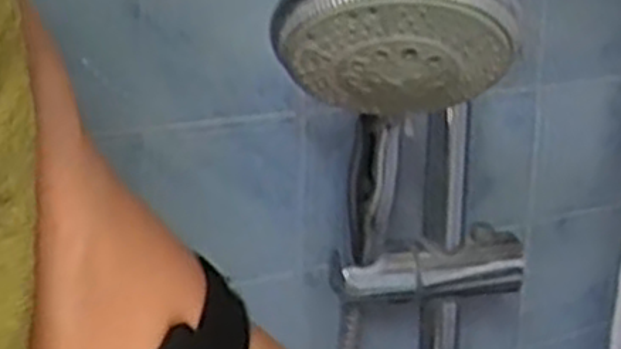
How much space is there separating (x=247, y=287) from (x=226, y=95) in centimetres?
11.9

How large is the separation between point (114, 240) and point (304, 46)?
176 millimetres

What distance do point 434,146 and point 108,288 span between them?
345 mm

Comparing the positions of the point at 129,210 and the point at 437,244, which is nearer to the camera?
the point at 129,210

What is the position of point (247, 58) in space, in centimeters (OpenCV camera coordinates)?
(-3.6, -6.6, 57.1)

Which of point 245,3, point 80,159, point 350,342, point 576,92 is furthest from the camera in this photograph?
point 576,92

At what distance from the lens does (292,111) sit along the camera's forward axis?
23.34 inches

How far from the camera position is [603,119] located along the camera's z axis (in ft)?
2.483

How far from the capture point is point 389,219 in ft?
2.016

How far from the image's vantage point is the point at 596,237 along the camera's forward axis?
768mm

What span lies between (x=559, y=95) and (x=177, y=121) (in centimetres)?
30.3

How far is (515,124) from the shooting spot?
0.699 m

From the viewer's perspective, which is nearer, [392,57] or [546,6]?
[392,57]

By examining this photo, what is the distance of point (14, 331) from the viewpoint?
0.256m

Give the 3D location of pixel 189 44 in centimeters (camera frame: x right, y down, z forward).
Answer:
(-6.6, -7.1, 54.8)

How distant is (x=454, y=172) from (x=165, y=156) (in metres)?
0.175

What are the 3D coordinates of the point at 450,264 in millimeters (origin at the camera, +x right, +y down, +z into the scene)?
(84, 54, 609)

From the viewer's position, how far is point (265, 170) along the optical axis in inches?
23.64

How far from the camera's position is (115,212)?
0.298 m

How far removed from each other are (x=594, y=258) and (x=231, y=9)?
1.227 feet

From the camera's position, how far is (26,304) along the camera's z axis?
0.261 m

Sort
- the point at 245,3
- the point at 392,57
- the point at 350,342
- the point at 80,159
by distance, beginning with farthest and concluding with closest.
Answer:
1. the point at 350,342
2. the point at 245,3
3. the point at 392,57
4. the point at 80,159
